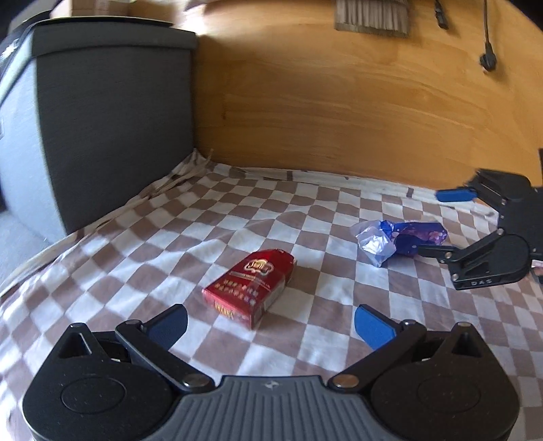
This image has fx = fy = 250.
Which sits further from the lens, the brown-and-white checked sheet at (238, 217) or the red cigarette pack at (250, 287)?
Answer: the brown-and-white checked sheet
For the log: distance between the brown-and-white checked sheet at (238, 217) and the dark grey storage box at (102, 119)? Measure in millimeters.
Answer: approx. 271 millimeters
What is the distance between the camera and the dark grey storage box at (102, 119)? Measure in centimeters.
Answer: approx. 28.3 centimeters
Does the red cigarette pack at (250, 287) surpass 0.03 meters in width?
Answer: yes
